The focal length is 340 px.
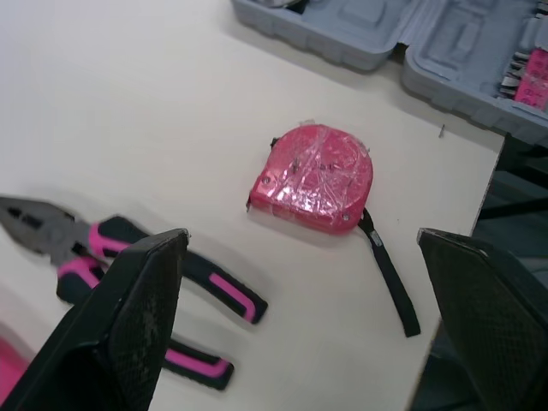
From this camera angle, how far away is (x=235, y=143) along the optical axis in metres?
0.209

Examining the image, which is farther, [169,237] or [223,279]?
[223,279]

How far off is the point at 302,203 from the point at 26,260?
0.154 meters

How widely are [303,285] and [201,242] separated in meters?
0.060

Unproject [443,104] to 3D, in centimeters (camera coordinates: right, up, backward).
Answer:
(10.4, 6.4, -20.7)

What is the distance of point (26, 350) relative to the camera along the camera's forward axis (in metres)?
0.166

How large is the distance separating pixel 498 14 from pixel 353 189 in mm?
177

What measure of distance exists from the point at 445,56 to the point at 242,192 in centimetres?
16.1

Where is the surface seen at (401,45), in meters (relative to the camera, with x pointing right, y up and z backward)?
(0.085, 0.109, -0.226)

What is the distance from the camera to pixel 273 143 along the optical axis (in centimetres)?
19.4

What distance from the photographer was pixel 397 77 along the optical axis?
22.3 cm

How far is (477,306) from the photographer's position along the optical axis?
73 millimetres

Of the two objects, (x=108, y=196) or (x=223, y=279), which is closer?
(x=223, y=279)

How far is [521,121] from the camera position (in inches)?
7.49

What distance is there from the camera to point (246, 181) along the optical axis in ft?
0.657

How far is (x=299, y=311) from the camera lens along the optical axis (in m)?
0.174
